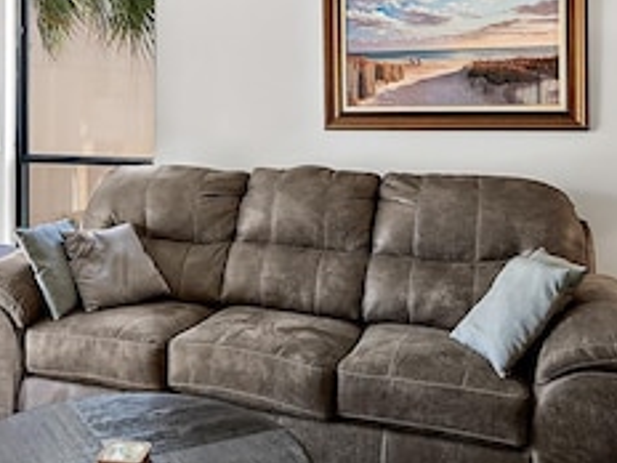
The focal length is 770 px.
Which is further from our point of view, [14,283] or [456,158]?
[456,158]

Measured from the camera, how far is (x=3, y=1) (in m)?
4.11

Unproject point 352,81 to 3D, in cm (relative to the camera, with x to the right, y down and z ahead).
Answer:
(20, -71, 358)

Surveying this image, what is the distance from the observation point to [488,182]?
320 centimetres

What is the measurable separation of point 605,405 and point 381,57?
181cm

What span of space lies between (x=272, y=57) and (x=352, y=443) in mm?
1890

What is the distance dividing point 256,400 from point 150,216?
116 cm

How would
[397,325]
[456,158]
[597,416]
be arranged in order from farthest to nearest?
[456,158] → [397,325] → [597,416]

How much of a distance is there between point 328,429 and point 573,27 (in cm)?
194

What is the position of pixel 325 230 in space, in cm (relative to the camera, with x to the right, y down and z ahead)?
(6, -2, 329)

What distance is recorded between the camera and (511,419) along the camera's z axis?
2442mm

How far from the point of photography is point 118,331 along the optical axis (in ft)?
9.44

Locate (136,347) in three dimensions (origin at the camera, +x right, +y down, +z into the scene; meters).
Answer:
(-0.62, 0.40, 2.82)

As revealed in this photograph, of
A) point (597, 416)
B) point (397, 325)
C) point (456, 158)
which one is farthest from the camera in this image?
point (456, 158)

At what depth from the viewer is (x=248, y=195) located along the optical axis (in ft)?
11.4

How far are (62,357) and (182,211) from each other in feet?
2.86

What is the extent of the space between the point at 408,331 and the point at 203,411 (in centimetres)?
94

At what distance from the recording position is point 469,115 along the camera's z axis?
137 inches

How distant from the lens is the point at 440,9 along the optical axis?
343 cm

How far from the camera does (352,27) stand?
355 centimetres

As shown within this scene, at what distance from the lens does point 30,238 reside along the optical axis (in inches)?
121

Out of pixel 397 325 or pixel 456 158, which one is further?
pixel 456 158

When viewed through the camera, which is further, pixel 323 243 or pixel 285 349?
pixel 323 243
